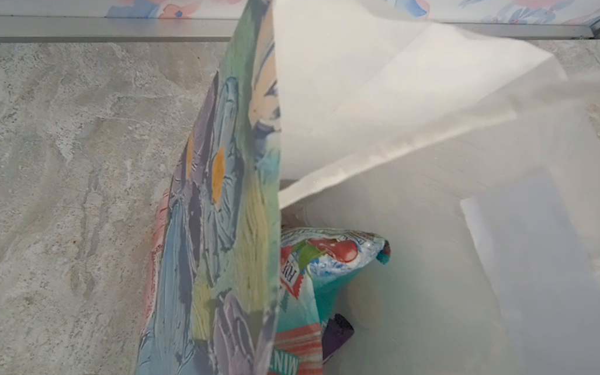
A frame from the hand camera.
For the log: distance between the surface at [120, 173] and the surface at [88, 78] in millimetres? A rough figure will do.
roughly 91 mm
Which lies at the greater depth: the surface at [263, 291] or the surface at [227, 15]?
the surface at [227, 15]
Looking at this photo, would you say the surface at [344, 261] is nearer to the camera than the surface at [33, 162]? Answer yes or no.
yes
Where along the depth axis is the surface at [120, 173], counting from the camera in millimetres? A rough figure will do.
roughly 329 mm
